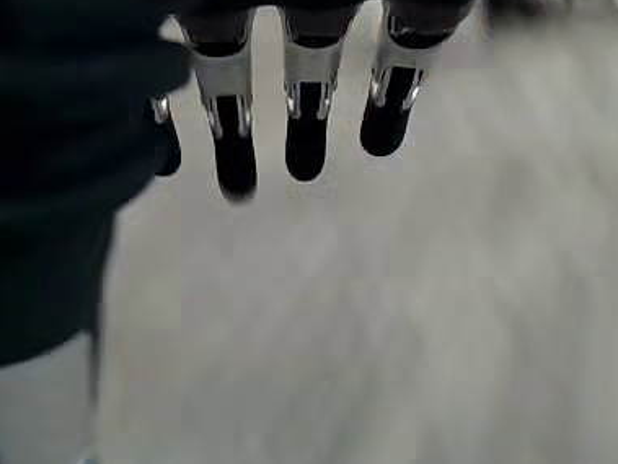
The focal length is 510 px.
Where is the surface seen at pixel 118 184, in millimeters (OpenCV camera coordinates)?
(-21, -5, 55)

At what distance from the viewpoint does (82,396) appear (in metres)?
0.065

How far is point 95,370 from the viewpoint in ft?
0.253

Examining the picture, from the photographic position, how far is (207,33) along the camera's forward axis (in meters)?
0.125

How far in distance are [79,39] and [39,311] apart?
0.028 meters

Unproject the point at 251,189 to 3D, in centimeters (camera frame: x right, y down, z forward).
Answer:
(-2.2, -1.6, 19.8)

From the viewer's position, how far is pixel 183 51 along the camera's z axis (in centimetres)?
6.5

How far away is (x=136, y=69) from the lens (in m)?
0.056

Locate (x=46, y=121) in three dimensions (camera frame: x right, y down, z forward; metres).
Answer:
(-0.025, -0.011, 0.048)

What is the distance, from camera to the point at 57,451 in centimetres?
6.5

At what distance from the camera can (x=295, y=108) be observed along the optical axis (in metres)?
0.172

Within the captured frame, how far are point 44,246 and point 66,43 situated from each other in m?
0.020

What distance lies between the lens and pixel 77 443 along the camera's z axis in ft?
0.227

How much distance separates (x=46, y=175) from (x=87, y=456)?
51 mm

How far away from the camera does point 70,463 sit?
0.232 feet

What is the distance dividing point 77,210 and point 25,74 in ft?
0.044

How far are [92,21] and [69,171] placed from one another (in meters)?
0.015
